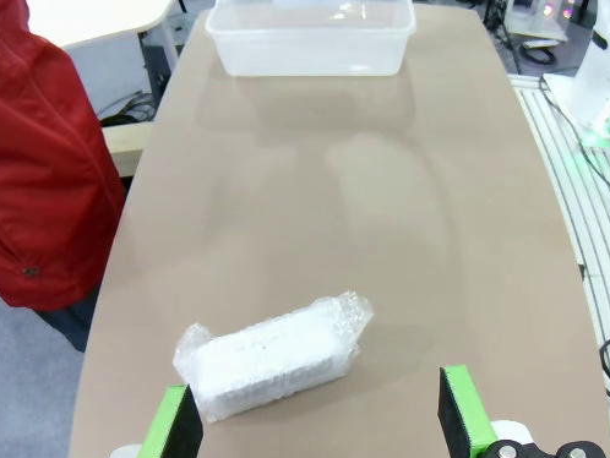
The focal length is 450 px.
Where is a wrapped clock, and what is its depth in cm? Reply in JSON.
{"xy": [272, 355], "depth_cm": 38.1}
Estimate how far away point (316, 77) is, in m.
0.69
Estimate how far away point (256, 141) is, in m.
0.62
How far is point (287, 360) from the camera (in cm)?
37.8
